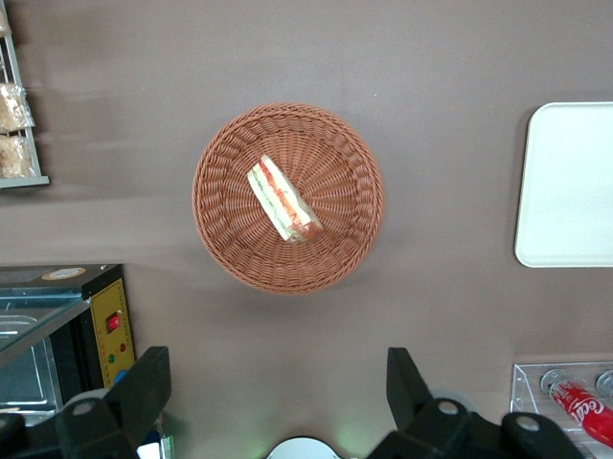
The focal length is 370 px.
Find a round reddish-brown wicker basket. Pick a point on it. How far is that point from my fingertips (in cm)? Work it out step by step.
Where the fingertips would meet: pixel (281, 353), depth ≈ 16.3 cm
Round reddish-brown wicker basket: pixel (220, 239), depth ≈ 60.2 cm
Forward = object depth − fingertip depth = 60.2 − 16.3 = 43.9 cm
Right of the fingertips ≈ -13.1 cm
Down from the fingertips ≈ -4.4 cm
Distance = √(forward² + right² + down²) = √(43.9² + (-13.1)² + (-4.4)²) = 46.0 cm
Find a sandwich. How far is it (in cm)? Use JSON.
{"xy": [283, 199], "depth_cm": 52.1}
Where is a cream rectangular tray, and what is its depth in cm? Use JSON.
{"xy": [570, 182], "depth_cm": 59.7}
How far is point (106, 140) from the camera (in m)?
0.60
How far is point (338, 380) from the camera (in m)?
0.69
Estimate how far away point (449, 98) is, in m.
0.58
